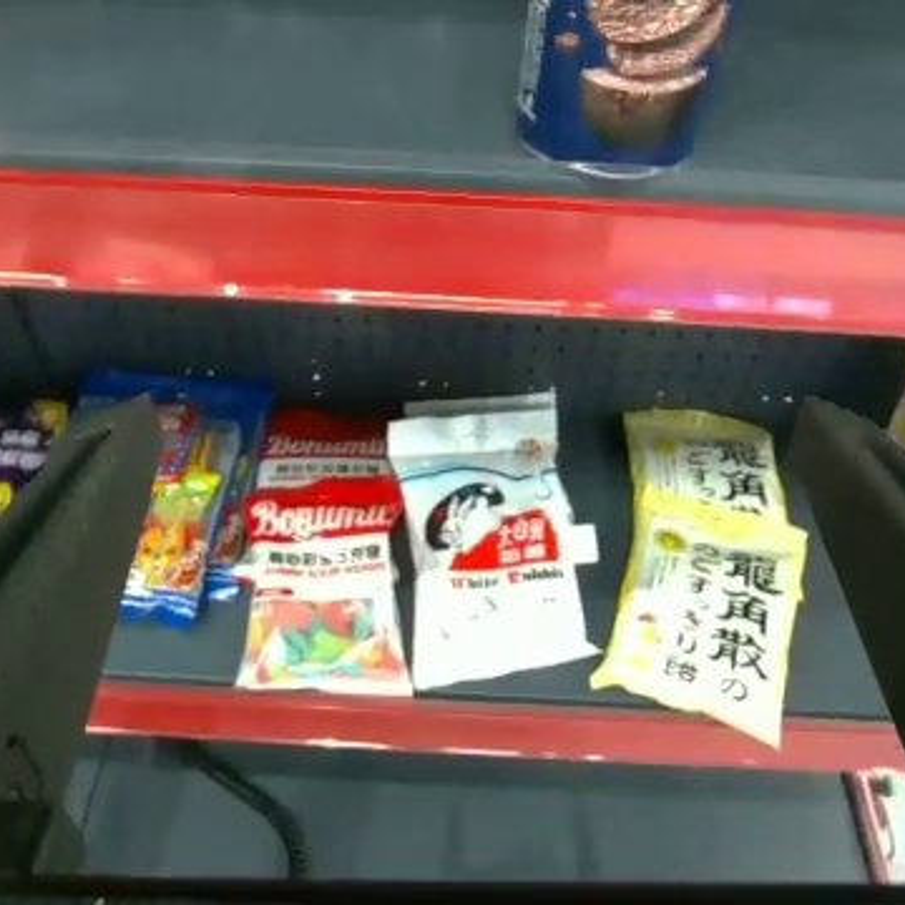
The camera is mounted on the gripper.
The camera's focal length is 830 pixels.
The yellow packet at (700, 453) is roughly 12.7 cm across.
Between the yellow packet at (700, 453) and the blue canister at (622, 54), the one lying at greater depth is the yellow packet.
